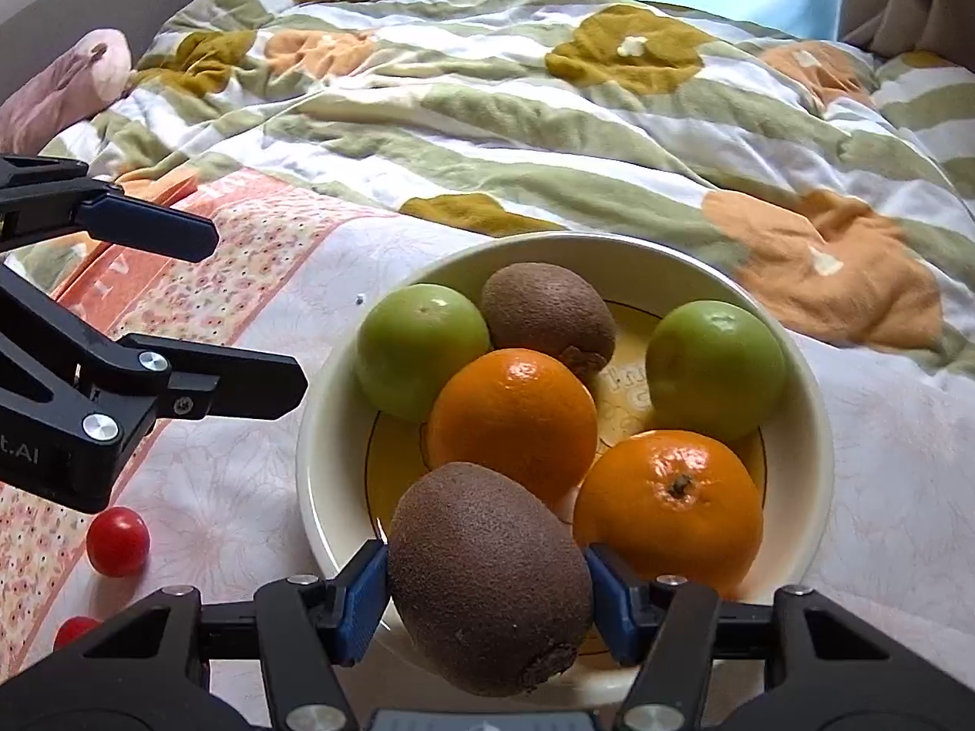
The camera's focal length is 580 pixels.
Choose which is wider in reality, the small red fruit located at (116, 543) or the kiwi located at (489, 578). the kiwi
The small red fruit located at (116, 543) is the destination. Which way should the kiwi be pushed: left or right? left
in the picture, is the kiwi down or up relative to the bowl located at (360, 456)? down
